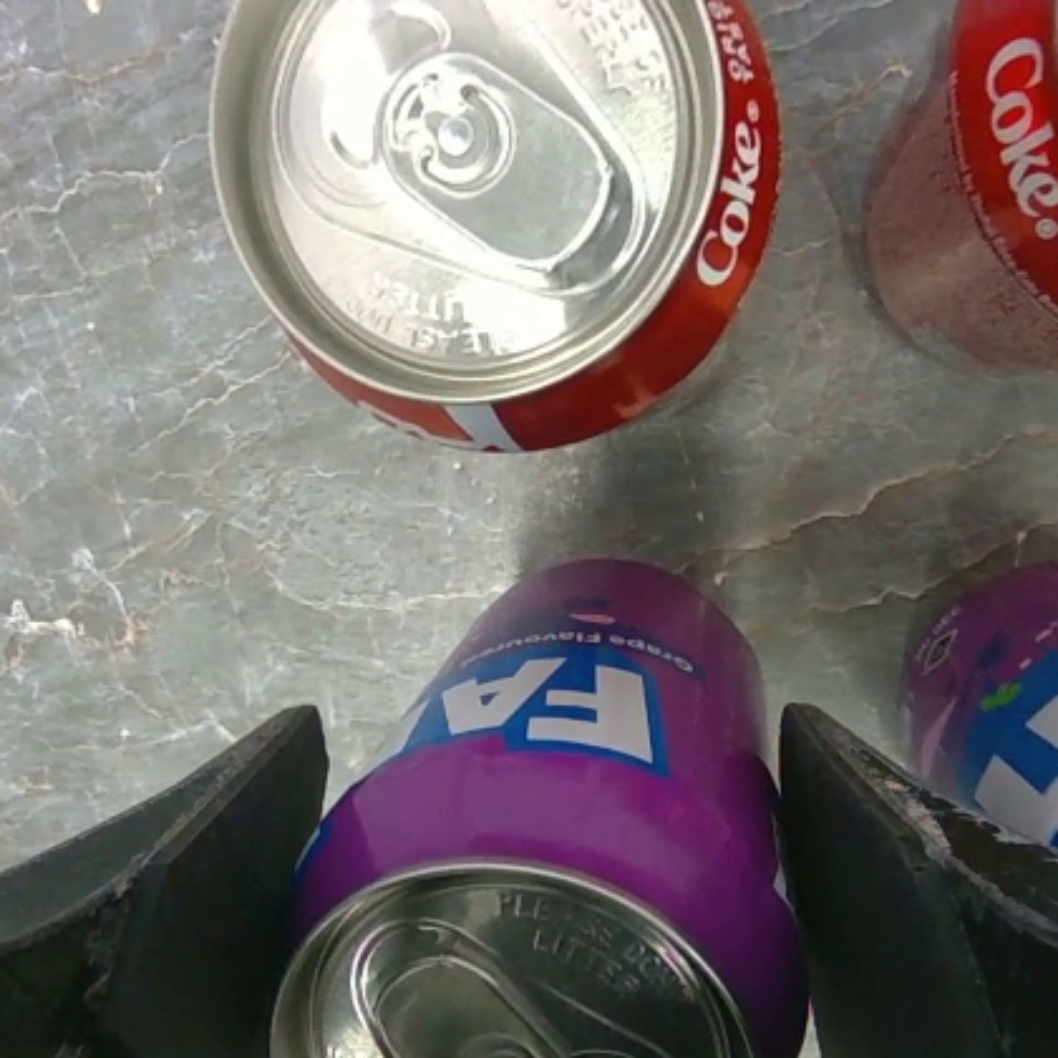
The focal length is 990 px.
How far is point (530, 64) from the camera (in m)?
0.097
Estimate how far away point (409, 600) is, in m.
0.232
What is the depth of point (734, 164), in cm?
10.0
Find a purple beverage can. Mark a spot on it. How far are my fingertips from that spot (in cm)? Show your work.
Where the fingertips would meet: at (548, 729), depth ≈ 14.9 cm
Purple beverage can: at (540, 1006), depth ≈ 10.1 cm
Ahead = object depth - fingertip depth = 10.1 - 14.9 = -4.8 cm
Right of the fingertips ≈ 0.0 cm
Down from the fingertips ≈ 2.3 cm
Distance = √(ahead² + right² + down²) = √((-4.8)² + 0.0² + 2.3²) = 5.3 cm
